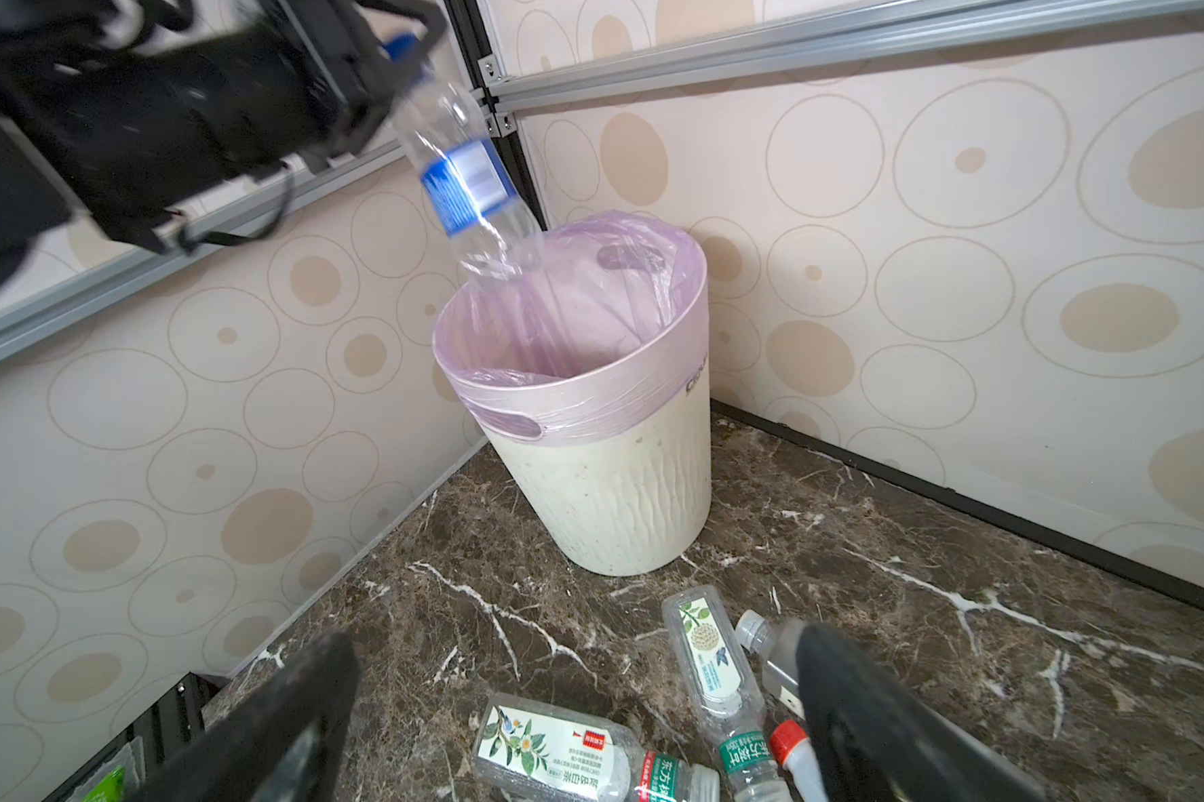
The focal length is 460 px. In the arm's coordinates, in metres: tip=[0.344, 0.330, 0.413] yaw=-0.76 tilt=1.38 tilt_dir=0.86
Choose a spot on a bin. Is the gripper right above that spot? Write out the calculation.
Bin: pixel (616, 482)
Going straight down, the gripper lands: below the picture
Offset right in the picture ≈ -0.018 m
Offset up in the picture ≈ 0.229 m
Picture right, in the arm's axes = (cos(yaw), sin(yaw)) = (cos(-0.76), sin(-0.76)) = (0.725, -0.689)
Picture up, in the arm's axes = (-sin(yaw), cos(yaw)) = (0.689, 0.725)
Move = offset right × picture right + offset up × picture up = -0.018 × (0.725, -0.689) + 0.229 × (0.689, 0.725) = (0.145, 0.178) m
Target = tip + move = (0.344, 0.330) + (0.145, 0.178) = (0.489, 0.508) m
Length of the move = √(0.145² + 0.178²) = 0.230 m
Lined up (within 0.02 m)? 0.230 ≥ 0.02, so no
